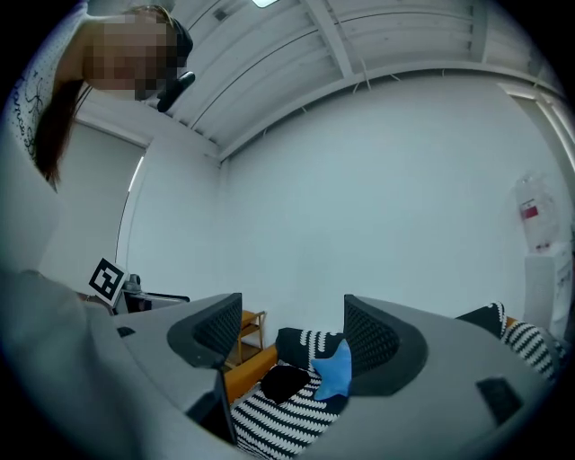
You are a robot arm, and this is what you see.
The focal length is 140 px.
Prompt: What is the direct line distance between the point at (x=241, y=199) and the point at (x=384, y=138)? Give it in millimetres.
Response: 1475

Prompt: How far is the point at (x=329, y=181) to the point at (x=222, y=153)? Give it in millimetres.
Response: 1562

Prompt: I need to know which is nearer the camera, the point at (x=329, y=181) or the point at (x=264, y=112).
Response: point at (x=329, y=181)

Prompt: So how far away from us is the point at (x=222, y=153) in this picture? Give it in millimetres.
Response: 1633

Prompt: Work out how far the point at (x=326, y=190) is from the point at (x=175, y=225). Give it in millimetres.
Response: 1454

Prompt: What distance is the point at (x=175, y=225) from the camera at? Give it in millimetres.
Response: 1141

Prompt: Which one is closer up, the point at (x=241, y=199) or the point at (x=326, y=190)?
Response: point at (x=326, y=190)

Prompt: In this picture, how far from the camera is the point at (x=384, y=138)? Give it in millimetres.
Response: 777

